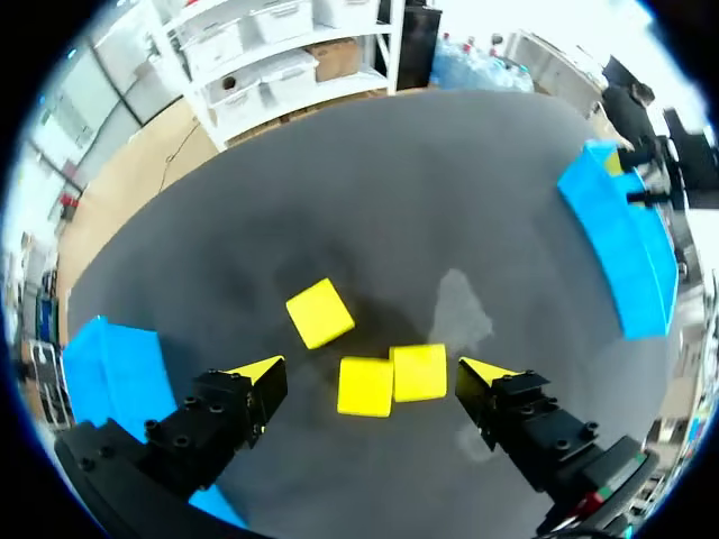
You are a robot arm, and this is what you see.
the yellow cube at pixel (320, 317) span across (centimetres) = 3.1
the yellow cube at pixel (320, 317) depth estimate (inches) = 5.3
